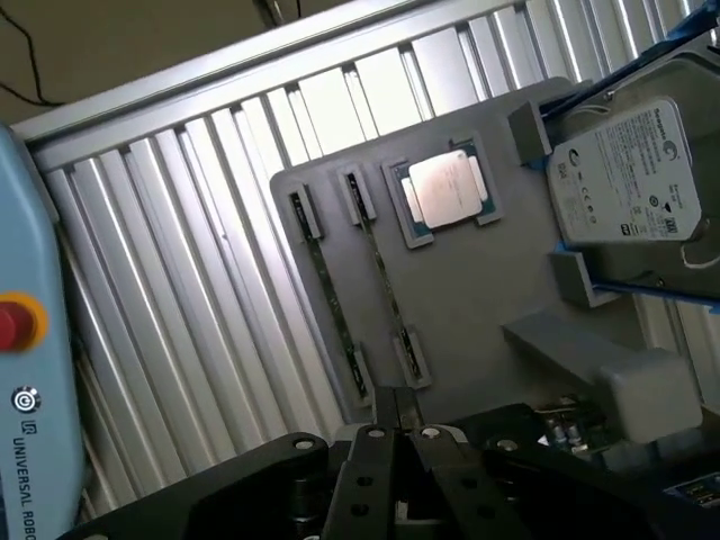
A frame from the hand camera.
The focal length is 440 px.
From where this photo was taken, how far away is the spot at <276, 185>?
29.2 cm
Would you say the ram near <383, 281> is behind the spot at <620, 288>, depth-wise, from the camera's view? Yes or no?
yes
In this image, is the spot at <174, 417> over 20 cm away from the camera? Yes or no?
yes
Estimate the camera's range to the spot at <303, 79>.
29.4 cm
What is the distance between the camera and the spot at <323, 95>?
29.3 cm
